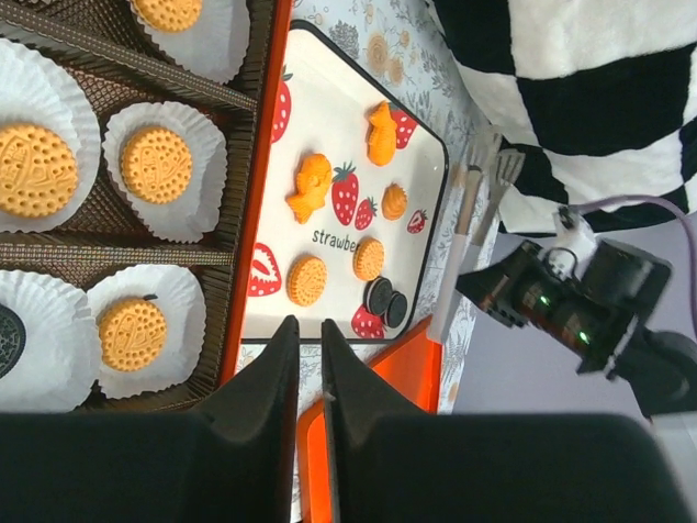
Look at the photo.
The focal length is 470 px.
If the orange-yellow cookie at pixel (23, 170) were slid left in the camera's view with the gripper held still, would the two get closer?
no
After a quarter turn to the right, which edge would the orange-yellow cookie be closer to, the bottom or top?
top
